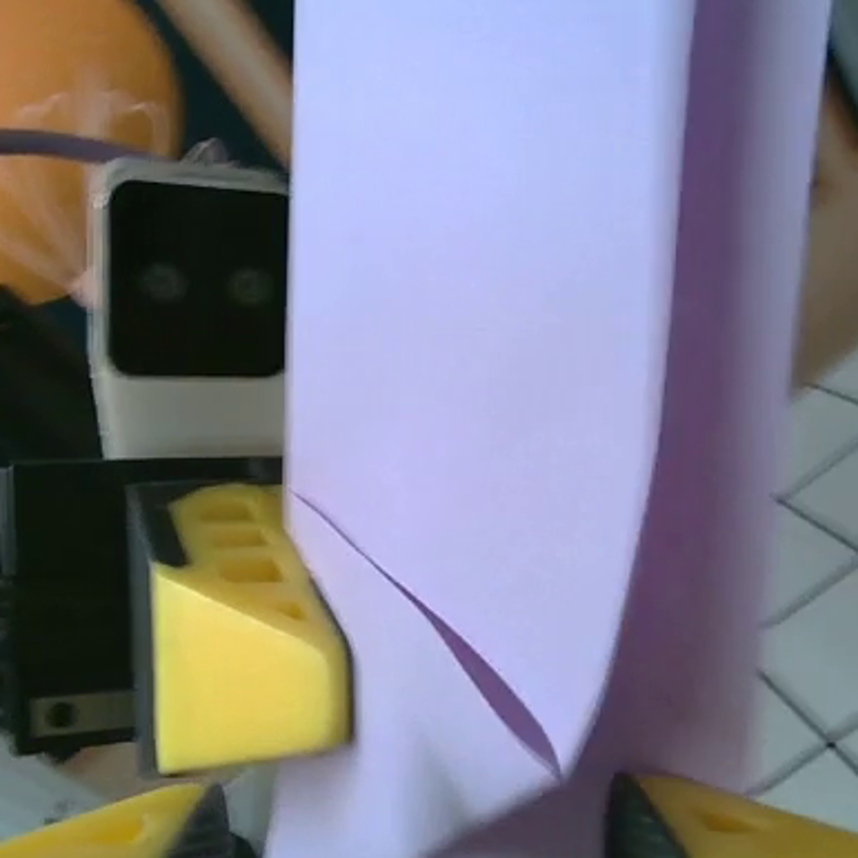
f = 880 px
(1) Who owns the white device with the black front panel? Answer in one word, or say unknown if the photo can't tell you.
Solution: Unknown
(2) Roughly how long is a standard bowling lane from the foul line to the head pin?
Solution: About 18 metres (60 feet)
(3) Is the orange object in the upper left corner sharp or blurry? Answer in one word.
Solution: Blurry
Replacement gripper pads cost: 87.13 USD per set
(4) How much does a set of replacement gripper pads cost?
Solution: A set of replacement gripper pads costs 87.13 USD.
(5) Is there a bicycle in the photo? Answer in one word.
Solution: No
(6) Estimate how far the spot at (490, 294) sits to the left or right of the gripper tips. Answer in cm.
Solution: 0.7 right
